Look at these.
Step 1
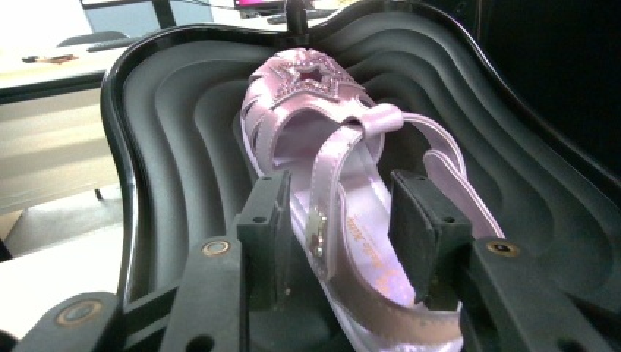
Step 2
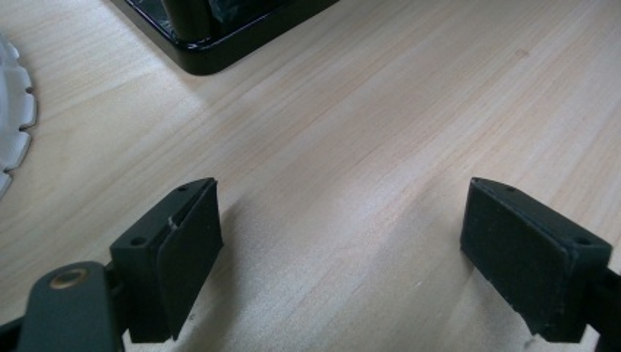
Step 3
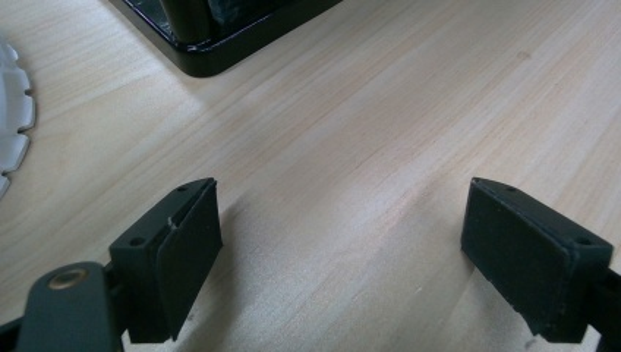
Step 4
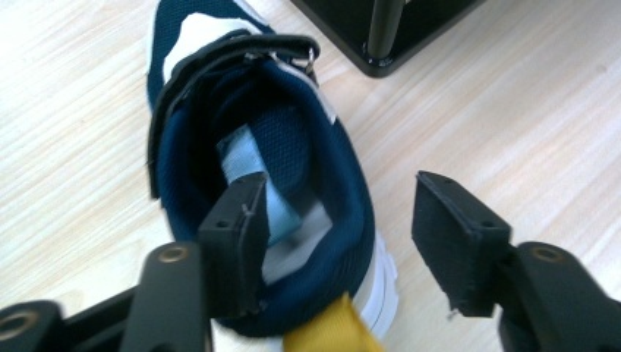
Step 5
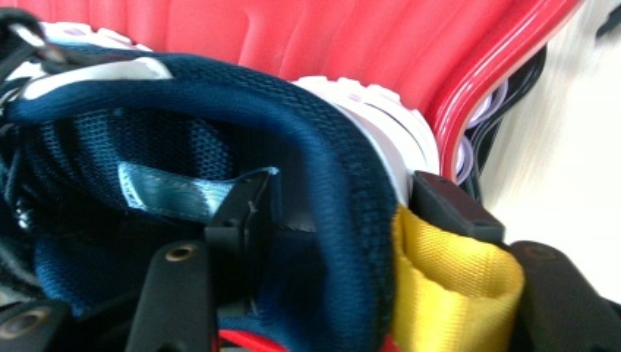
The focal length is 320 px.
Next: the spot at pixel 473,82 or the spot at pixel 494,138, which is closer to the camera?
spot at pixel 473,82
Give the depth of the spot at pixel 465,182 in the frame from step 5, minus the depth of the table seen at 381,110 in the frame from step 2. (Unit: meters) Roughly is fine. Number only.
0.2
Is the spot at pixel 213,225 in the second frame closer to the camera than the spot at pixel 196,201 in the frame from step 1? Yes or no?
yes
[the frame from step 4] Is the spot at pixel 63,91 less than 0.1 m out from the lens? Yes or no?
no
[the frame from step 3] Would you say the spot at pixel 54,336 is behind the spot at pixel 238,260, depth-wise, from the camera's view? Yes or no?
no
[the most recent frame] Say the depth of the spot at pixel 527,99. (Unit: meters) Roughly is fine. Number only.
0.4
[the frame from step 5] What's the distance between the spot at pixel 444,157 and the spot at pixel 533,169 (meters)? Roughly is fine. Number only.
0.3
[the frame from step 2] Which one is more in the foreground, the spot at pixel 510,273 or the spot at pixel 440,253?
spot at pixel 510,273
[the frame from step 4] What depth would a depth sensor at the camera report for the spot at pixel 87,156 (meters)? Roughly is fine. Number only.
0.2
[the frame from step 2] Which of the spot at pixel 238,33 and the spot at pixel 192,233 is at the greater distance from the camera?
spot at pixel 238,33
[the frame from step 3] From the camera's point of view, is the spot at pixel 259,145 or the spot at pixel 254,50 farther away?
spot at pixel 254,50
